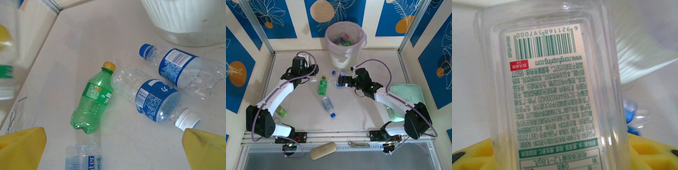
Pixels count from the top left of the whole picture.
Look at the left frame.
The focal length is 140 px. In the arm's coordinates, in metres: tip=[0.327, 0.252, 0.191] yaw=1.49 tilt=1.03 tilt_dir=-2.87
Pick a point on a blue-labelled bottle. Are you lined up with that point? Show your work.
Blue-labelled bottle: pixel (155, 101)
Where the gripper would land, going straight down: (166, 146)
Offset right in the image ≈ 0.006 m, ignoring height (the point only appears left of the landing spot because of the viewpoint)
Offset up in the image ≈ 0.059 m
Image right, in the arm's axes = (cos(yaw), sin(yaw)) = (cos(1.49), sin(1.49)) = (0.081, 0.997)
Image up, in the arm's axes = (-sin(yaw), cos(yaw)) = (-0.997, 0.081)
Move = offset right × image right + offset up × image up = 0.006 × (0.081, 0.997) + 0.059 × (-0.997, 0.081) = (-0.058, 0.011) m
Target = tip + move = (0.327, 0.252) + (-0.058, 0.011) = (0.269, 0.263) m
Distance to move = √((-0.058)² + 0.011²) = 0.059 m
Lined up (within 0.02 m)? 0.059 ≥ 0.02, so no
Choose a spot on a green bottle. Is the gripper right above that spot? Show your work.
Green bottle: pixel (92, 99)
Where the gripper would land, going straight down: (166, 146)
Offset right in the image ≈ -0.121 m
Offset up in the image ≈ 0.089 m
Image right, in the arm's axes = (cos(yaw), sin(yaw)) = (cos(1.49), sin(1.49)) = (0.081, 0.997)
Image up, in the arm's axes = (-sin(yaw), cos(yaw)) = (-0.997, 0.081)
Move = offset right × image right + offset up × image up = -0.121 × (0.081, 0.997) + 0.089 × (-0.997, 0.081) = (-0.099, -0.113) m
Target = tip + move = (0.327, 0.252) + (-0.099, -0.113) = (0.228, 0.139) m
Distance to move = √((-0.099)² + (-0.113)²) = 0.150 m
Lined up (within 0.02 m)? 0.150 ≥ 0.02, so no
